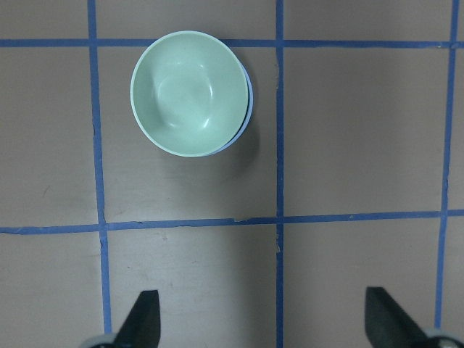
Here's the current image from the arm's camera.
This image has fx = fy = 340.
### Tool tip moves 9 inches along its heading. Still short of the green bowl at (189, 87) afterwards?
A) No B) Yes
B

### Must the end effector translate rightward to align with the green bowl?
A) No B) Yes
A

